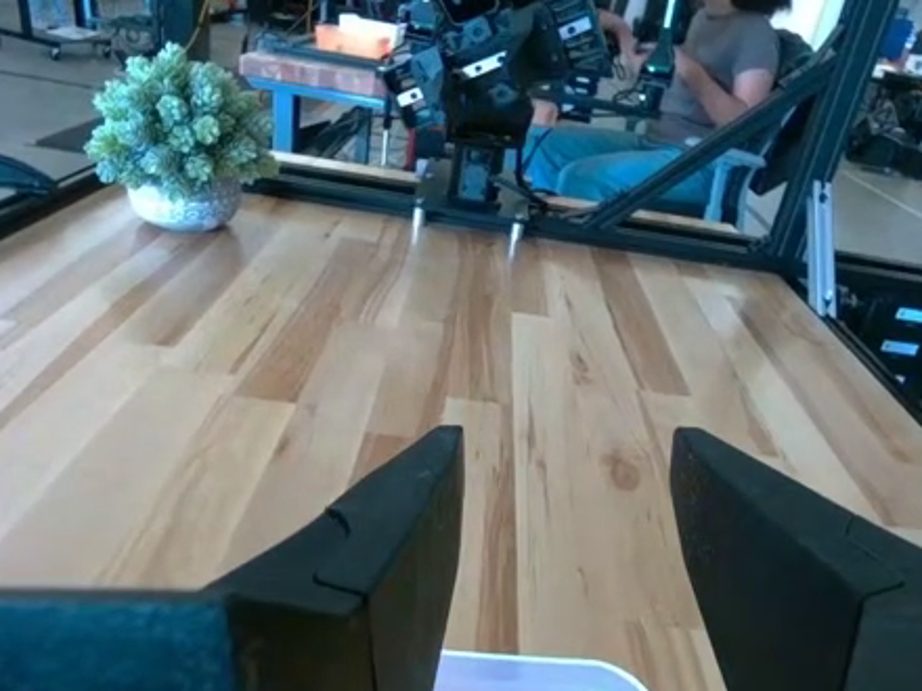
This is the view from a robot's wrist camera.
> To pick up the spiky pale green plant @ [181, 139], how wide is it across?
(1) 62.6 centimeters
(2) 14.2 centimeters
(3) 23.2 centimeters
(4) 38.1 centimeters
2
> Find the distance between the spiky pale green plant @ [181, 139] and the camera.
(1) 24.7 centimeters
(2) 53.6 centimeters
2
